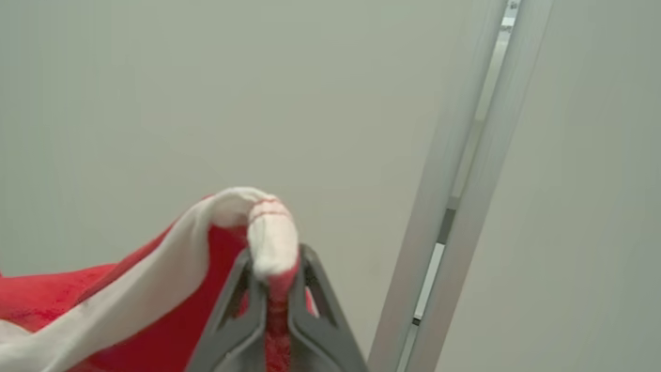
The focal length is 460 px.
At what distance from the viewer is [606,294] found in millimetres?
483

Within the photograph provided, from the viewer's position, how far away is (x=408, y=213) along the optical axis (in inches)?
21.89

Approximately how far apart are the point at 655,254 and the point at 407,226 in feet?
0.756

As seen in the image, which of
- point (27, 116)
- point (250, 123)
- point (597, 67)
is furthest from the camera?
point (27, 116)

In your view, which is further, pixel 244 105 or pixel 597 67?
pixel 244 105

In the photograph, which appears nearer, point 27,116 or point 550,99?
point 550,99

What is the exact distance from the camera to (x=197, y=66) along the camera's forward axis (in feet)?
2.194

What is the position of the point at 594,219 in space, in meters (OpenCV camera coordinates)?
(0.258, 0.034, 0.492)

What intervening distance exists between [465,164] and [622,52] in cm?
17.6

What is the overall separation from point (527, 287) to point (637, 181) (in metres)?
0.143

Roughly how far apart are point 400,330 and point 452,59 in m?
0.314

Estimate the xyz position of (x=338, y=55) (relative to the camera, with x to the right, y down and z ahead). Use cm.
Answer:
(0.9, -15.9, 59.2)

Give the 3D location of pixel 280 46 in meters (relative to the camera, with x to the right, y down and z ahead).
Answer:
(-0.067, -0.183, 0.622)

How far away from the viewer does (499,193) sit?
52.9 cm

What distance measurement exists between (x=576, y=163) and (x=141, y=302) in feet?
1.572

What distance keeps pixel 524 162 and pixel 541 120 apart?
4.6cm

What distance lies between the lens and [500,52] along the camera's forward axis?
535 millimetres

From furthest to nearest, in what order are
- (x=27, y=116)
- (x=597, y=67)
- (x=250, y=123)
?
(x=27, y=116) > (x=250, y=123) > (x=597, y=67)

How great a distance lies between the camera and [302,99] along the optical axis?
0.607m

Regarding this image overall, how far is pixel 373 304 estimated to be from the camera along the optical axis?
0.564 meters

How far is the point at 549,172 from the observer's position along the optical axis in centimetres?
51.2

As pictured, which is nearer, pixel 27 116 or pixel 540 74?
pixel 540 74

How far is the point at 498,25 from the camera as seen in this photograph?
0.536 meters
